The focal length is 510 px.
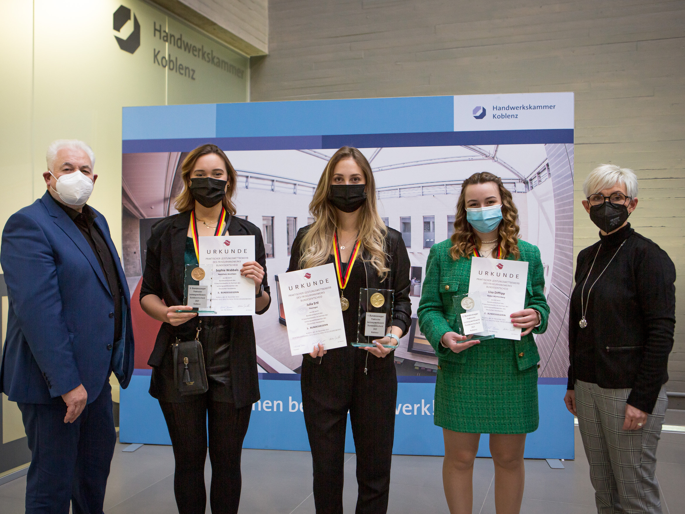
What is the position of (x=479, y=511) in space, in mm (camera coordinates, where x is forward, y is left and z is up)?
(2861, -765, -1417)

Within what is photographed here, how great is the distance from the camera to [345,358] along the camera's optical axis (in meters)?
1.91

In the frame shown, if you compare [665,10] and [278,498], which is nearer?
[278,498]

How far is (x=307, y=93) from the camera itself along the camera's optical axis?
6.22 m

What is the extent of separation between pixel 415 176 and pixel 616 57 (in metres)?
3.07

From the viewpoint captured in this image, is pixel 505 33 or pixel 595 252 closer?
pixel 595 252

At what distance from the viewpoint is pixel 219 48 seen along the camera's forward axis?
6027 mm

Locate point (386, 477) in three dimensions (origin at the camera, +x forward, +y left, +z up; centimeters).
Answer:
(196, -17, -84)

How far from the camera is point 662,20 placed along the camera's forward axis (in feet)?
16.6

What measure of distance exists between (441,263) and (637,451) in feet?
3.18

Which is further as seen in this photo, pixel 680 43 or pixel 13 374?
pixel 680 43

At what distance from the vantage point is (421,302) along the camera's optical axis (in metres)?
2.18

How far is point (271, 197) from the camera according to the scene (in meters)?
3.78

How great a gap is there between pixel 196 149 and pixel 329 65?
4.48 metres

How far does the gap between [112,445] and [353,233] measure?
53.9 inches

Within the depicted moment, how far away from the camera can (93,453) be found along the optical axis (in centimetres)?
212

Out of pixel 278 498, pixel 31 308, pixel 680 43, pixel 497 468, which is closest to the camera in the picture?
pixel 31 308

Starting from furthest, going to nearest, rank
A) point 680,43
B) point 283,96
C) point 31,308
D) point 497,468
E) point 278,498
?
point 283,96, point 680,43, point 278,498, point 497,468, point 31,308

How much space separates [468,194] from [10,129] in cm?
312

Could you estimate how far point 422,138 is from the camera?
3.62 m

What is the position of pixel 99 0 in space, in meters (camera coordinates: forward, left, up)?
(4.37, 2.06, 2.18)

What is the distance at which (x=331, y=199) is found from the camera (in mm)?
2016

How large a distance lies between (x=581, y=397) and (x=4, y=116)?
377 centimetres
